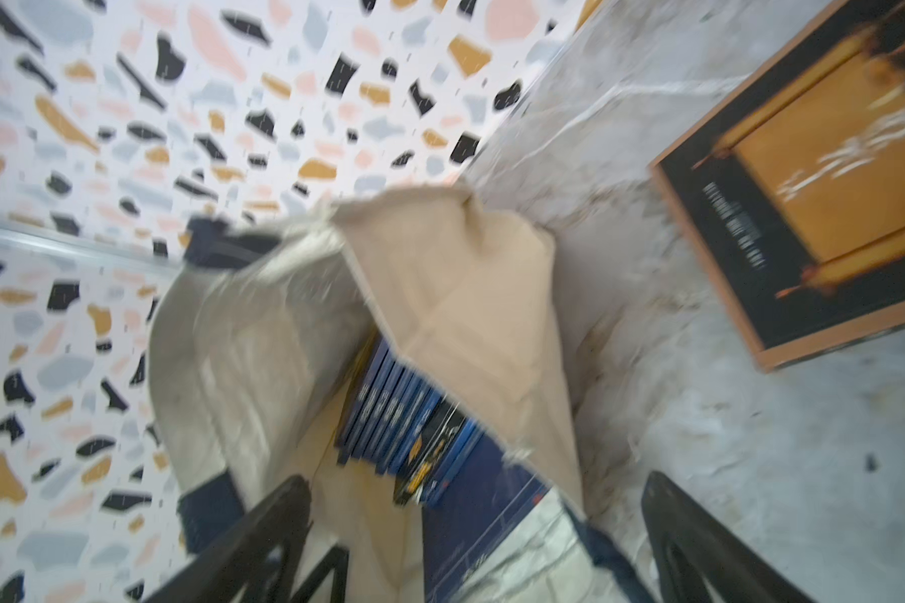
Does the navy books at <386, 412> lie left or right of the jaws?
Left.
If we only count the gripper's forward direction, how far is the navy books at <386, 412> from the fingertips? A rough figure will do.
18 cm.
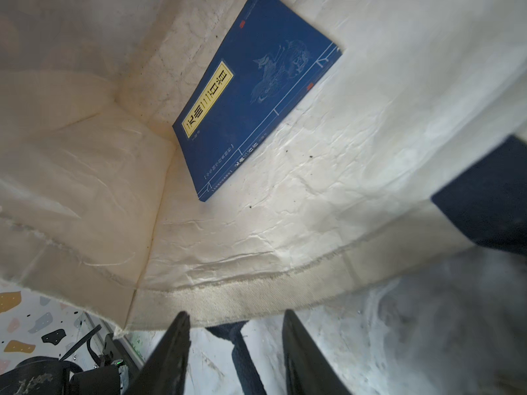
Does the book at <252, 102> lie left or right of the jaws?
Right.
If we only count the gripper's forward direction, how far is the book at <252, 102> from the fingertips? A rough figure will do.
15 cm.
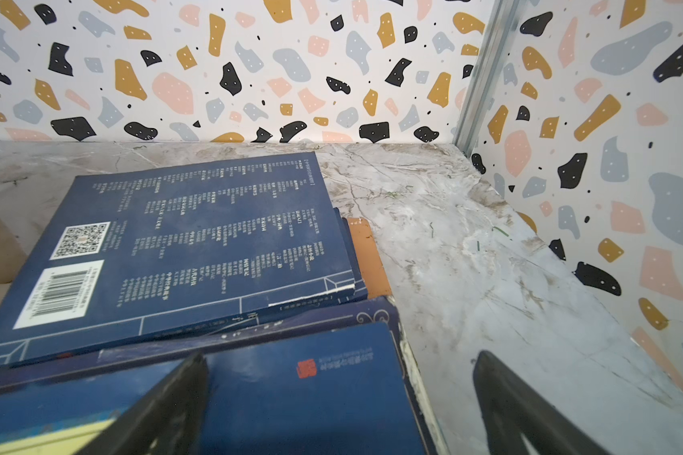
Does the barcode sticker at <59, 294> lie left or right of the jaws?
Left.
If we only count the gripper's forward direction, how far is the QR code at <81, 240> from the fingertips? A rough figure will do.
8 cm.
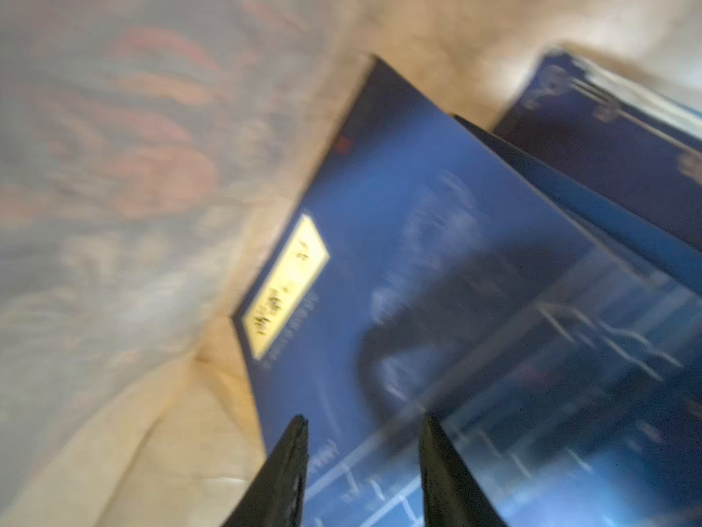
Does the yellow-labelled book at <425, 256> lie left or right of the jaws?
Right.
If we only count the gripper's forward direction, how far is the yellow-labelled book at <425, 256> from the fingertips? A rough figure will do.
3 cm.
